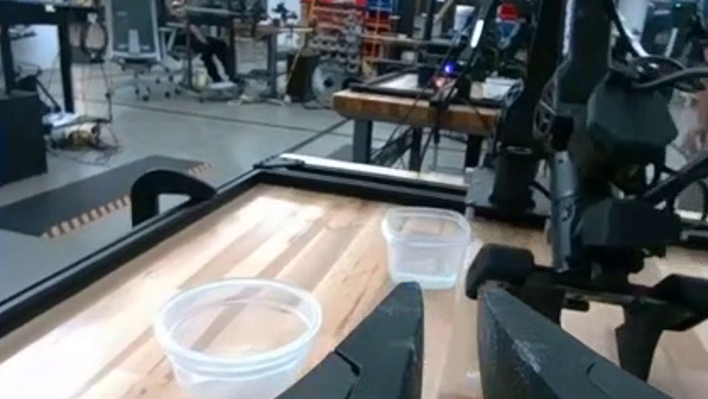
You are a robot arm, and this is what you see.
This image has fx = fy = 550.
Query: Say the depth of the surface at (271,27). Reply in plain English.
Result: 494 cm from the camera.
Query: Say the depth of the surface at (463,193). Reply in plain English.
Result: 80 cm from the camera.
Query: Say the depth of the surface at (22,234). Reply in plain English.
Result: 256 cm from the camera.
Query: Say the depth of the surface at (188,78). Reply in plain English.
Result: 505 cm from the camera.
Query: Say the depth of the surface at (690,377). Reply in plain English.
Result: 41 cm from the camera.
